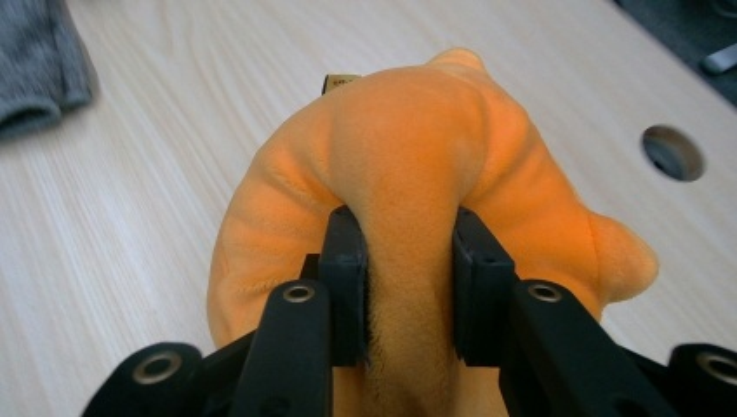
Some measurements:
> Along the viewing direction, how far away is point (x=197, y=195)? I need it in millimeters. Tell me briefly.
Close to 226 mm.
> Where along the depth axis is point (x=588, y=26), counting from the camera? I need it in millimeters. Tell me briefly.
Point (x=588, y=26) sits about 328 mm away.
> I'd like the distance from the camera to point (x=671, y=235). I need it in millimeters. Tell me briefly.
254 mm.
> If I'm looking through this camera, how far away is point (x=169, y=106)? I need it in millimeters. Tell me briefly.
Its depth is about 248 mm.
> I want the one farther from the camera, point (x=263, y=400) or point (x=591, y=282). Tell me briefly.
The farther one is point (x=591, y=282).
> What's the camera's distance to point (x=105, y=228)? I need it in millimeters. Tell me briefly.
Roughly 212 mm from the viewpoint.
